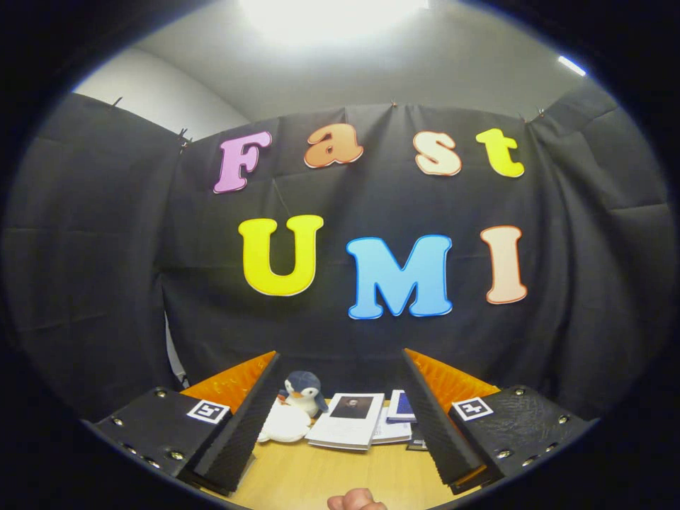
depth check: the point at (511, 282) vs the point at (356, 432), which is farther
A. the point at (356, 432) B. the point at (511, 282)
B.

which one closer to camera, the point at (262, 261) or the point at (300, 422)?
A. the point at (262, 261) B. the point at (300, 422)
B.

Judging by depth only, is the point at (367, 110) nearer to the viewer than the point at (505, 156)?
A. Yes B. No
B.

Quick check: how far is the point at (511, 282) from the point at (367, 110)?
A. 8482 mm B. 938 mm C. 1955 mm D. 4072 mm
B.

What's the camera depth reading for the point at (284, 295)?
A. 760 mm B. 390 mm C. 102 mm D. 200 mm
A.

